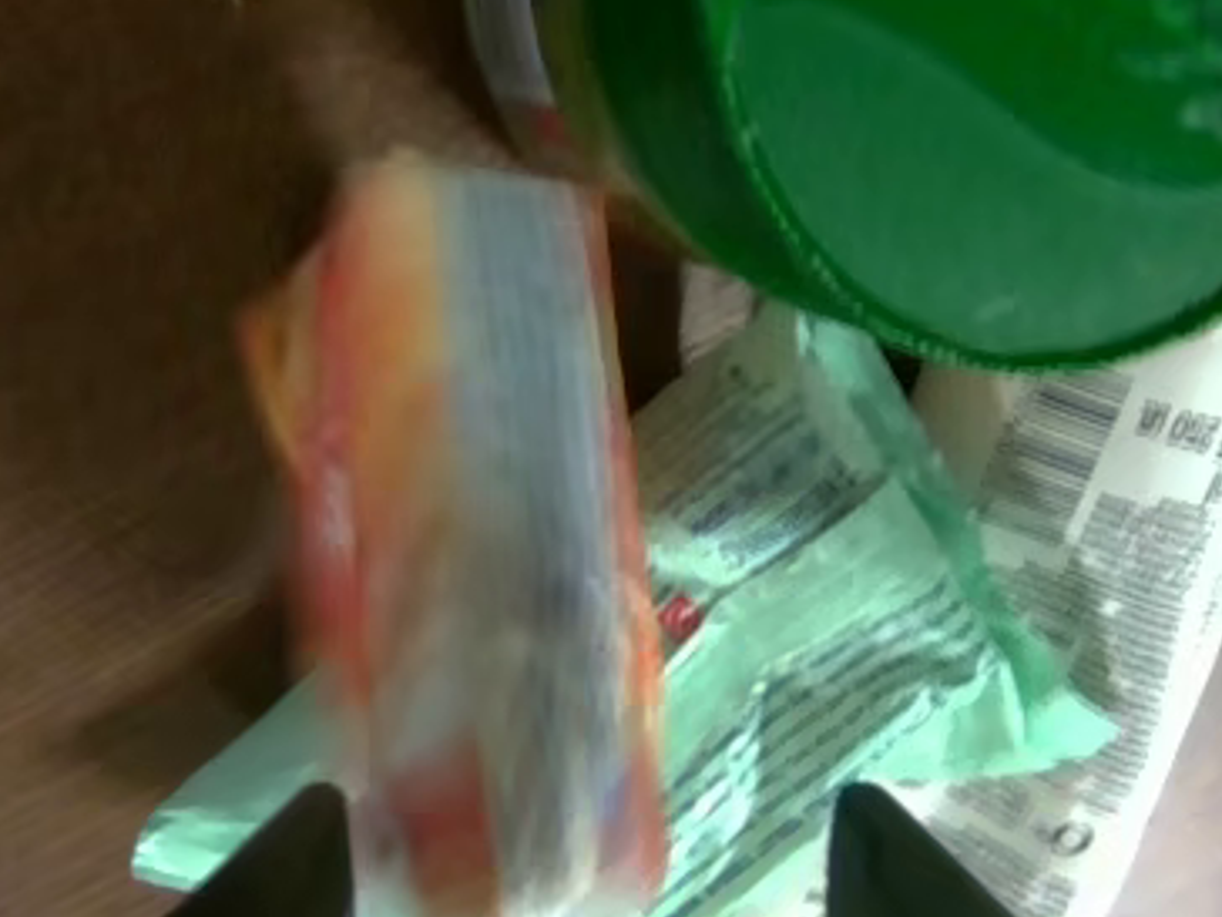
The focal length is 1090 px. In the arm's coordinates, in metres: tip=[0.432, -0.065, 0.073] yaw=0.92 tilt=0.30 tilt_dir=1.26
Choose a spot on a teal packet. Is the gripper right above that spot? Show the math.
Teal packet: pixel (864, 670)
Going straight down, the gripper lands at: (510, 700)
Gap right in the picture ≈ 0.051 m
Gap up in the picture ≈ -0.011 m, ignoring height (the point only appears above the landing spot because of the viewpoint)
Picture right, in the arm's axes = (cos(yaw), sin(yaw)) = (cos(0.92), sin(0.92)) = (0.606, 0.796)
Picture up, in the arm's axes = (-sin(yaw), cos(yaw)) = (-0.796, 0.606)
Move = gap right × picture right + gap up × picture up = 0.051 × (0.606, 0.796) + (-0.011) × (-0.796, 0.606) = (0.040, 0.034) m
Goal = tip + move = (0.432, -0.065) + (0.040, 0.034) = (0.472, -0.031) m
Distance to move = √(0.040² + 0.034²) = 0.052 m
Lined up (within 0.02 m)? 0.052 ≥ 0.02, so no
